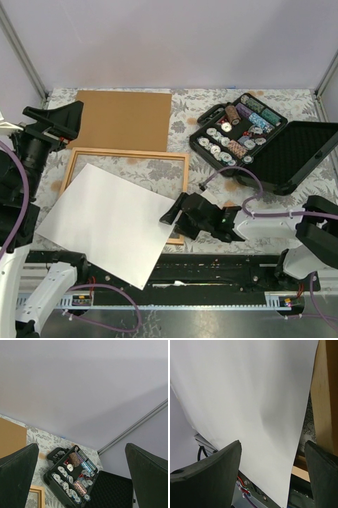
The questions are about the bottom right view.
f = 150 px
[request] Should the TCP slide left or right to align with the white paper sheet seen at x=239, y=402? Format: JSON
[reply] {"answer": "left"}
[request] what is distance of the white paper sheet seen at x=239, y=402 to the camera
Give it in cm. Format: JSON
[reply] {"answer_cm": 23.2}
